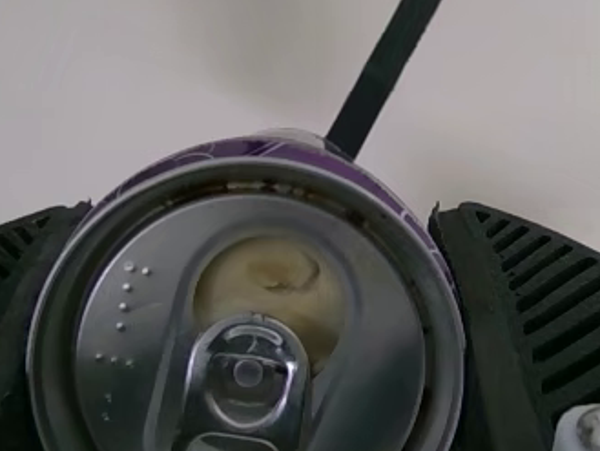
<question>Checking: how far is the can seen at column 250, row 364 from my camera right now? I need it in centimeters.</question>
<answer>9.0 cm.</answer>
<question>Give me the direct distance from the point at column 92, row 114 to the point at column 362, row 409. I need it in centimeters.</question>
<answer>28.1 cm.</answer>
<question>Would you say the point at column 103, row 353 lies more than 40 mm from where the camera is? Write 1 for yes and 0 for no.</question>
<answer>1</answer>
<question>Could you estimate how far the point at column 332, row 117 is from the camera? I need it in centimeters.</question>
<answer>36.2 cm.</answer>
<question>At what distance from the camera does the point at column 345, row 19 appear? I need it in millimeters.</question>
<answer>363 mm.</answer>
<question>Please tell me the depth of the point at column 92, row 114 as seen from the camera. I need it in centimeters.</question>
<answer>34.1 cm.</answer>
